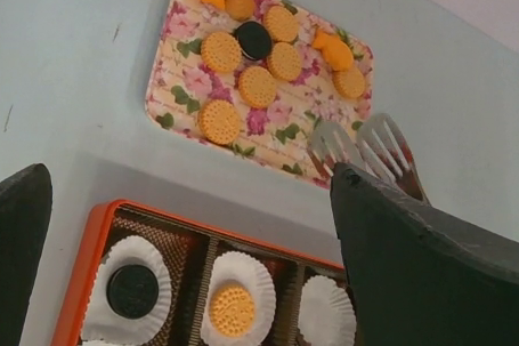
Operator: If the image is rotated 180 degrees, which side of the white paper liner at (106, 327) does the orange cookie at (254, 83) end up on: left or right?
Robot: Left
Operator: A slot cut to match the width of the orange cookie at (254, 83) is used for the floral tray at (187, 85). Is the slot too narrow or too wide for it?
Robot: Too narrow
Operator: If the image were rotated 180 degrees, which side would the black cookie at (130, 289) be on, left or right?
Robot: Right
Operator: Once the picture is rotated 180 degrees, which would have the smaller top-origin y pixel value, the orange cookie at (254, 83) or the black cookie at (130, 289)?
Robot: The black cookie
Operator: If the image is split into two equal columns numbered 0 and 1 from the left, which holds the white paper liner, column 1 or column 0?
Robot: Column 0
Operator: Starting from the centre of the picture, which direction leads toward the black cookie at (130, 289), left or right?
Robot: Left
